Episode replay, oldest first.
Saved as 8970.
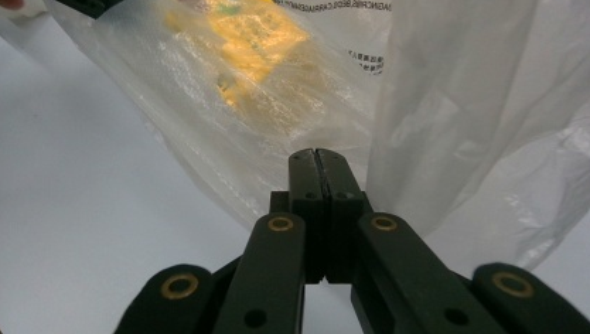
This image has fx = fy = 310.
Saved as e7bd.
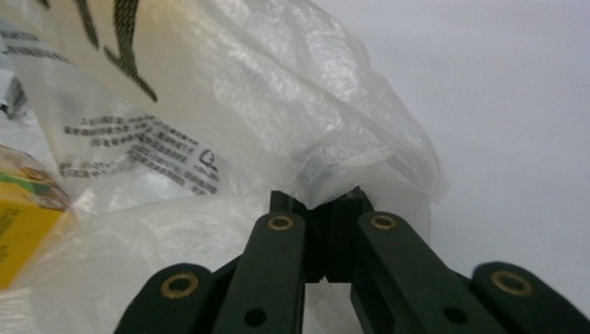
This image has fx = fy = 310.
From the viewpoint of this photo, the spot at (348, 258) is 8 cm away.
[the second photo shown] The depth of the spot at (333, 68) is 13 cm.
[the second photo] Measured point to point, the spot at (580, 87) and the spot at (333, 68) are 11 cm apart.
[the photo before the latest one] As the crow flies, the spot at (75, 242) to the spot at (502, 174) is 32 cm.
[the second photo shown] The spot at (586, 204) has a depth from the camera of 12 cm.
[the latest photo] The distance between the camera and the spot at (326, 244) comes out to 8 cm.
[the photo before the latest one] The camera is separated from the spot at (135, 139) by 26 cm.
